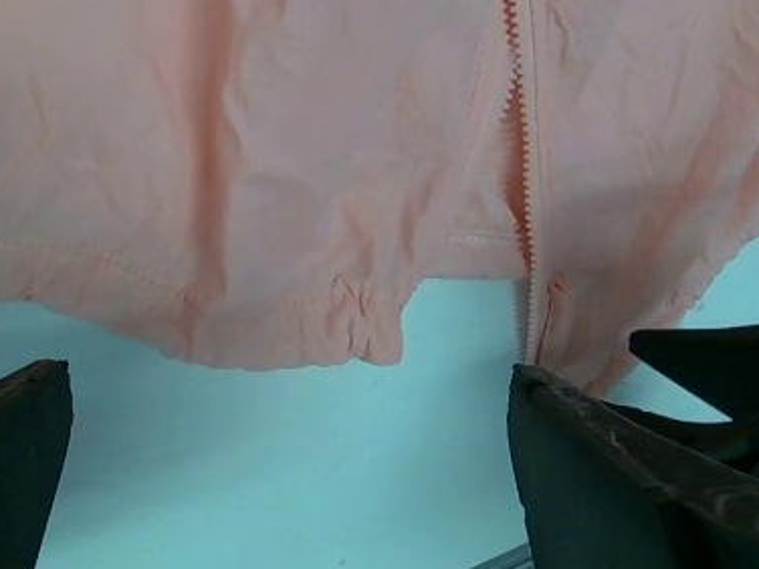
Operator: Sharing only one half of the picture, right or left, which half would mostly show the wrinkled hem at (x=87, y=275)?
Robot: left
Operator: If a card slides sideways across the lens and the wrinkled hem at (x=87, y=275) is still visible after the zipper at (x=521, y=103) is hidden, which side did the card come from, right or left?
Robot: right
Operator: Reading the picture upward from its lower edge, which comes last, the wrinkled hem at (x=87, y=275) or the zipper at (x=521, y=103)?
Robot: the zipper
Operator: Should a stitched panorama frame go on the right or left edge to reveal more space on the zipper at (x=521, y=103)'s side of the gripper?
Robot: right
